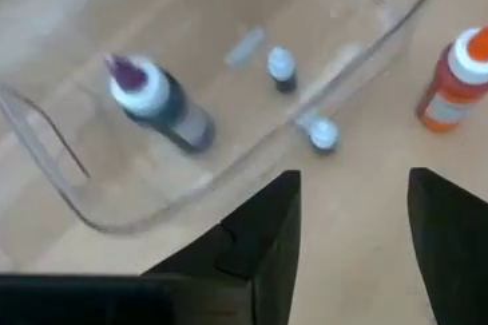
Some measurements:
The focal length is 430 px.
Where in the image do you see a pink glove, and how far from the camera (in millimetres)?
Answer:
There isn't a pink glove in this view.
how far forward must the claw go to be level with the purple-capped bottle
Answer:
131 mm forward.
